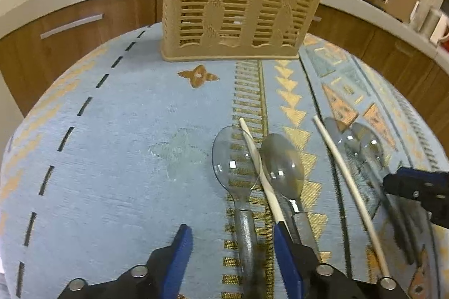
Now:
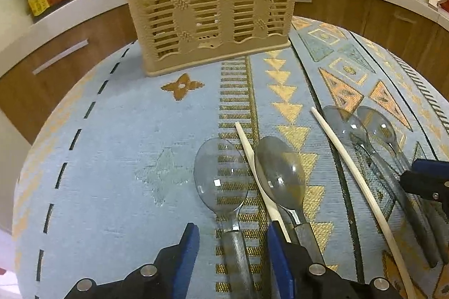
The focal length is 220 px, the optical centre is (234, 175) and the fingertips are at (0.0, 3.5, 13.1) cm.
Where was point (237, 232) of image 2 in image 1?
[247, 212]
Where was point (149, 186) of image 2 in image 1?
[163, 161]
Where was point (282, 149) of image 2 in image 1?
[287, 147]
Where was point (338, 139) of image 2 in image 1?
[335, 146]
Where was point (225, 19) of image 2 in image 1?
[249, 23]
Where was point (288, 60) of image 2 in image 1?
[295, 71]
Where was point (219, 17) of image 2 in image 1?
[244, 20]
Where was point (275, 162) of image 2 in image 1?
[279, 157]
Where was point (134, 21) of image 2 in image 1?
[165, 5]
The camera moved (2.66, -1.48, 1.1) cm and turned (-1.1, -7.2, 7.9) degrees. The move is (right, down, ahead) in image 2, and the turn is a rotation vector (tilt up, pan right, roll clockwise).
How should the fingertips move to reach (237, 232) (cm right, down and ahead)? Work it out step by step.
Same point in image 1: (247, 212)
Lens distortion: small
Corrected for the turn = (247, 212) rotated by (1.1, 7.2, -7.9) degrees = (280, 204)
Shift in x = 280 - 237 = 43 px
Pixels from centre = 280 - 234 = 46 px
Depth = (focal length * move right - pixels from centre * move ahead) / shift = (220 * 2.66 - 46 * 1.1) / 43 = (585.2 - 50.6) / 43 = 534.6 / 43 = 12.4 cm
Right of the camera = (x - centre x) * depth / focal length = (237 - 234) * 12.4 / 220 = 0.2 cm
Down from the camera = (y - centre y) * depth / focal length = (232 - 175) * 12.4 / 220 = 3.2 cm
Offset = (right, down, depth) - fingertips = (0.2, 3.2, 12.4) - (0.0, 3.5, 13.1) = (0.2, -0.3, -0.7) cm
Would the fingertips close on that exact spot? yes
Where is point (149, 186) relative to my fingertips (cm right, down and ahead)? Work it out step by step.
Same point in image 1: (163, 161)
Lens distortion: small
Corrected for the turn = (163, 161) rotated by (1.1, 7.2, -7.9) degrees = (191, 165)
Shift in x = 191 - 149 = 42 px
Pixels from centre = 191 - 234 = -43 px
Depth = (focal length * move right - pixels from centre * move ahead) / shift = (220 * 2.66 - (-43) * 1.1) / 42 = (585.2 - (-47.3)) / 42 = 632.5 / 42 = 15.1 cm
Right of the camera: about -6.1 cm
Down from the camera: about 0.8 cm
Offset = (right, down, depth) - fingertips = (-6.1, 0.8, 15.1) - (0.0, 3.5, 13.1) = (-6.1, -2.7, 2.0) cm
Would the fingertips close on that exact spot? no
